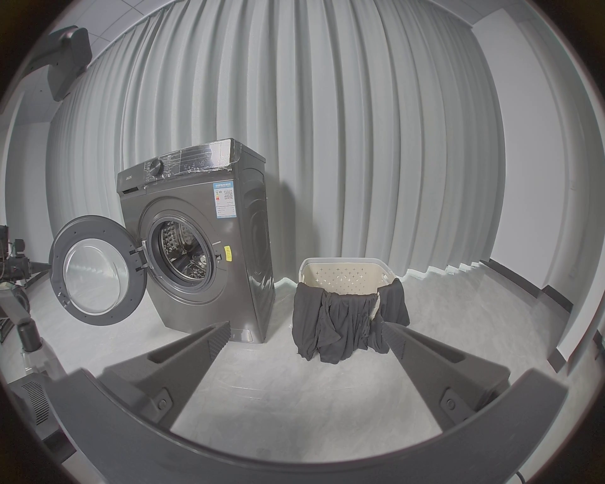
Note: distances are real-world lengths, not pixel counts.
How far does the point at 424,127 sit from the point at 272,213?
1275mm

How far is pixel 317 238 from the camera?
114.0 cm

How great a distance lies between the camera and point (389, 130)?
851 millimetres

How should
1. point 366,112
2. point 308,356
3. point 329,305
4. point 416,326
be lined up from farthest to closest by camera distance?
point 366,112
point 416,326
point 308,356
point 329,305

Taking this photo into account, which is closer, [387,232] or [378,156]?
[378,156]

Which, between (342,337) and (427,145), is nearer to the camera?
(342,337)

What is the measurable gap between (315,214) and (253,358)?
0.905 metres

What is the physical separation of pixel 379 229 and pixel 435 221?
48.5cm

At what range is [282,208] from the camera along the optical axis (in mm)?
1064

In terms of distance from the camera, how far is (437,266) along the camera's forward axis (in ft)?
3.967

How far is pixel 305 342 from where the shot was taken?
22.95 inches

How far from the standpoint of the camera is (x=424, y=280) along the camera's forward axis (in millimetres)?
1128

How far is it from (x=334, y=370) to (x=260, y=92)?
1.479 meters

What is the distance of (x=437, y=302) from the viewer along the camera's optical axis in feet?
2.858

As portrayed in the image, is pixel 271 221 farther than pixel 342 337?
Yes

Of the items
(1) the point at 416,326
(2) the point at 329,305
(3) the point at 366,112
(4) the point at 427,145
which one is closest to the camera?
(2) the point at 329,305

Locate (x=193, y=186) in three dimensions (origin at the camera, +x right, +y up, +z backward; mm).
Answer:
(-350, 178, -448)

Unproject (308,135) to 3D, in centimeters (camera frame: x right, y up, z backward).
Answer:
(3.5, 66.2, -90.7)

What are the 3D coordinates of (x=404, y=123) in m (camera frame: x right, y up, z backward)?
(0.688, 0.807, -0.860)

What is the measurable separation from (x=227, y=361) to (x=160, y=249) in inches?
22.88

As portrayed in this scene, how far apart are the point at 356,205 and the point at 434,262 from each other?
93.8 cm

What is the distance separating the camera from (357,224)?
3.449 ft

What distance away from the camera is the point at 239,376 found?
1.738ft
